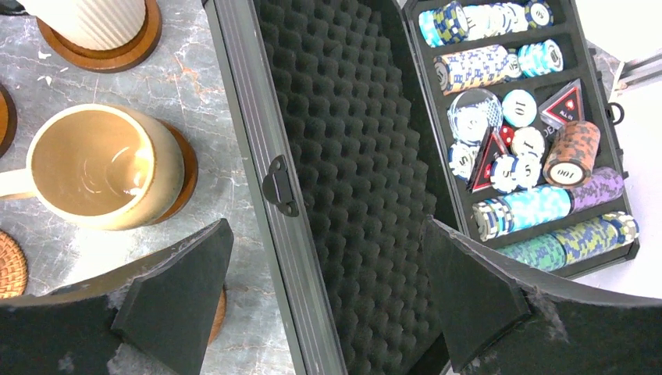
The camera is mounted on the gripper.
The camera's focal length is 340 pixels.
- fingertip plane to the beige cup located at (97, 167): 11.8 centimeters
- the beige cup located at (97, 167) left/right from fingers: Left 20.2 centimeters
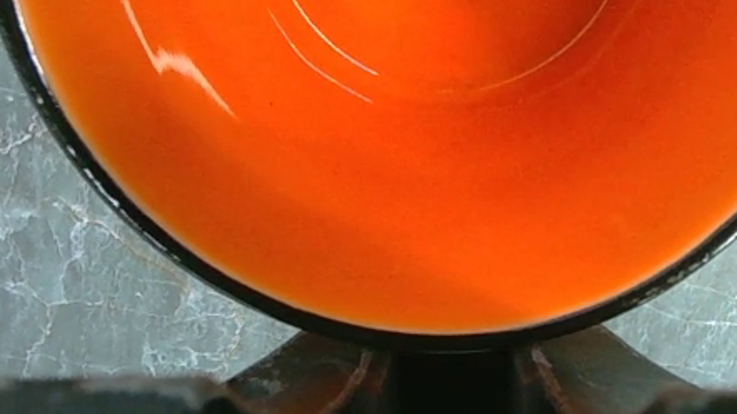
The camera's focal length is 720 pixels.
- fingertip plane to the orange ceramic mug located at (432, 39): 3.3 centimeters
- the orange ceramic mug located at (432, 39) left/right from fingers: Left 0.5 centimeters
